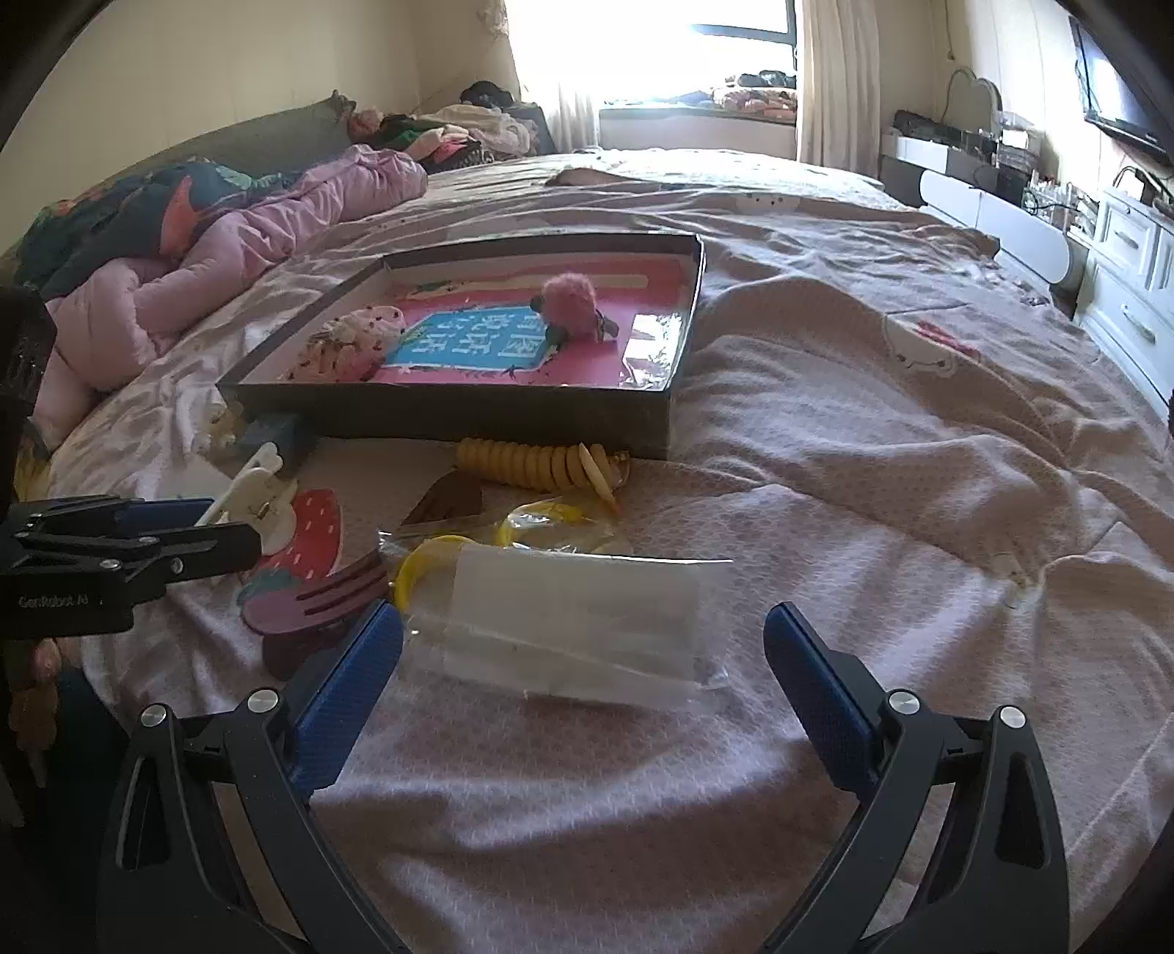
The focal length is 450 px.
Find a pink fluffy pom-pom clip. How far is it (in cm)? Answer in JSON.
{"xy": [569, 306], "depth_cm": 24.7}
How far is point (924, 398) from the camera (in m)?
0.202
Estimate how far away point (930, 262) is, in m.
0.356
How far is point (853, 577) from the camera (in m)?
0.128
